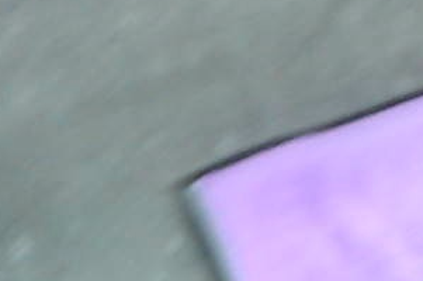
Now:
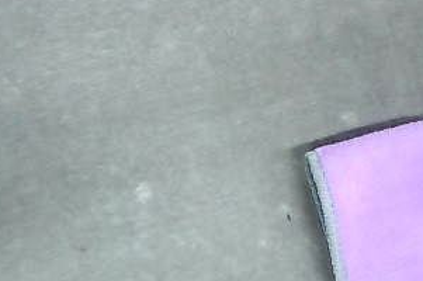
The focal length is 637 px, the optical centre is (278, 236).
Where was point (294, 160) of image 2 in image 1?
[177, 194]
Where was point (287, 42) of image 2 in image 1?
[152, 77]
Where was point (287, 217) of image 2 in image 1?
[178, 251]
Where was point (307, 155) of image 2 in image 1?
[190, 186]
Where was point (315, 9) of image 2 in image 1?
[176, 41]
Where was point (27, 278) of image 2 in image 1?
out of view
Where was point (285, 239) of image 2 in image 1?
[180, 274]
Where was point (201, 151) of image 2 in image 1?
[78, 197]
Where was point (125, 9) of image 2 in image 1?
out of view
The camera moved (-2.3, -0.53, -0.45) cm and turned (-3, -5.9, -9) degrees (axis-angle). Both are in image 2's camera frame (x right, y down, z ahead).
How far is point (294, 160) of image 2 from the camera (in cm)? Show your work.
Same point in image 1: (177, 194)
Lens distortion: small
With the camera's turn undone = (177, 194) rotated by (3, 5.9, 9) degrees = (253, 151)
Shift in x = 253 − 294 = -41 px
Pixels from centre = 253 − 278 = -25 px
Depth = (focal length × move right − pixels from centre × move ahead) ÷ shift = (637 × (-2.3) − (-25) × (-0.45)) ÷ (-41) = (-1465.1 − 11.25) ÷ (-41) = -1476.35 ÷ (-41) = 36.0 cm
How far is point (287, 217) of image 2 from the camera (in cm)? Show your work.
Same point in image 1: (178, 251)
Lens distortion: small
With the camera's turn undone = (178, 251) rotated by (3, 5.9, 9) degrees = (246, 207)
Shift in x = 246 − 287 = -41 px
Pixels from centre = 246 − 278 = -32 px
Depth = (focal length × move right − pixels from centre × move ahead) ÷ shift = (637 × (-2.3) − (-32) × (-0.45)) ÷ (-41) = (-1465.1 − 14.4) ÷ (-41) = -1479.5 ÷ (-41) = 36.1 cm
